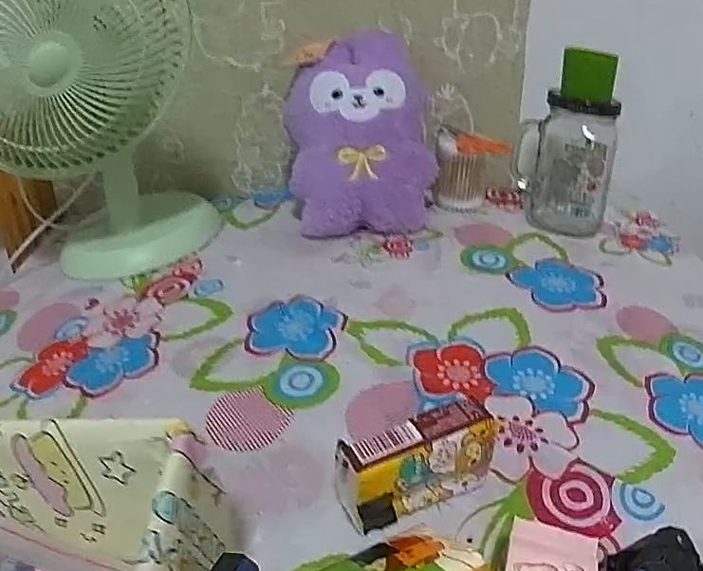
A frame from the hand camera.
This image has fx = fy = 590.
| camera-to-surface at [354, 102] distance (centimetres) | 54 |
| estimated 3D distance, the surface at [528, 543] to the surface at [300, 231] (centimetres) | 41 |
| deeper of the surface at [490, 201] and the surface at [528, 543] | surface at [490, 201] |
